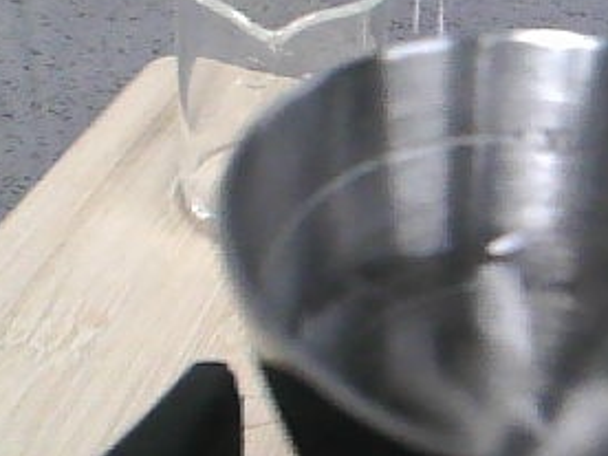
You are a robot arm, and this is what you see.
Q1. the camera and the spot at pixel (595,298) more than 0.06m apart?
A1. Yes.

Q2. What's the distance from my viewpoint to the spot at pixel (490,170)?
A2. The depth is 0.119m.

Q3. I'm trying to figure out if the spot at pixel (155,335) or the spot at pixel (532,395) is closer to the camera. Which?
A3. Should be the spot at pixel (532,395).

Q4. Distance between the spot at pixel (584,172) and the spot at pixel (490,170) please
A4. That's roughly 0.011m.

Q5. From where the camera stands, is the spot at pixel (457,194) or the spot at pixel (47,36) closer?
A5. The spot at pixel (457,194) is nearer the lens.

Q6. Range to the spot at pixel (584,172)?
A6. It's 0.119m away.

